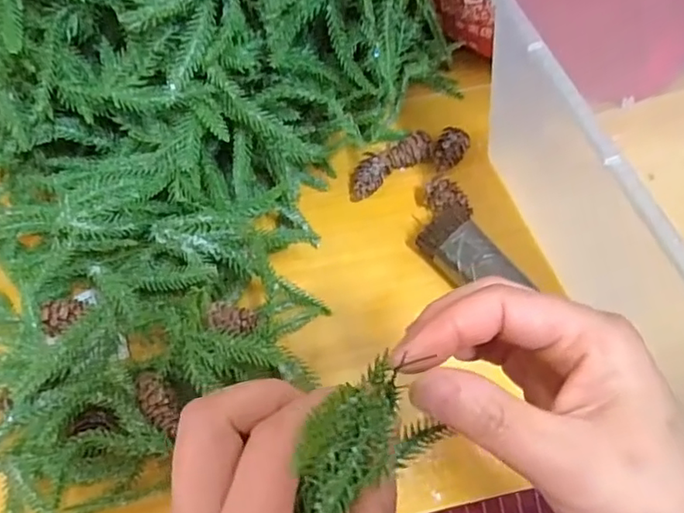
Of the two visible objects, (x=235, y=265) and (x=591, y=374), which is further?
(x=235, y=265)

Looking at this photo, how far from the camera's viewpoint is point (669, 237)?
25.4 centimetres

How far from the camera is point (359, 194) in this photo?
428mm

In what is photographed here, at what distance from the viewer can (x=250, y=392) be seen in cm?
18.5

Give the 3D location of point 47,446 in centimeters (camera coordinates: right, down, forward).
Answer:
(-15.5, 10.0, 30.8)

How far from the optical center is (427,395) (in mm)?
182

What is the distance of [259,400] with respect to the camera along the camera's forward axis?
0.186m

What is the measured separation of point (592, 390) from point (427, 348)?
0.052 meters

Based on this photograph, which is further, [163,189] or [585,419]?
[163,189]

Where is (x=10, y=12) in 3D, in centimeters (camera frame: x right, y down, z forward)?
(-17.0, -12.5, 31.2)

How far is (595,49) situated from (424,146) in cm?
14.0

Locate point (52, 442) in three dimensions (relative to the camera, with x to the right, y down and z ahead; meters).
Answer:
(-0.153, 0.098, 0.310)

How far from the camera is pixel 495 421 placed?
17.8cm

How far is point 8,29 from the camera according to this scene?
0.303 metres

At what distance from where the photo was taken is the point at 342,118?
373 millimetres

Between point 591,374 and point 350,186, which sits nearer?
point 591,374

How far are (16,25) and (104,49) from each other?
0.046 metres

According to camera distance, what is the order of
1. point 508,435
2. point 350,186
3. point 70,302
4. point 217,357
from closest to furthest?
1. point 508,435
2. point 217,357
3. point 70,302
4. point 350,186

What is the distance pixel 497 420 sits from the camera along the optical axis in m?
0.177

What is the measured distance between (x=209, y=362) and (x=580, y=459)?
0.198 meters

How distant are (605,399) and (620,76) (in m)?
0.354

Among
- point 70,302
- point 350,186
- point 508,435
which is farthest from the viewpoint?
point 350,186

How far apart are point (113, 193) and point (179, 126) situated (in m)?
0.057
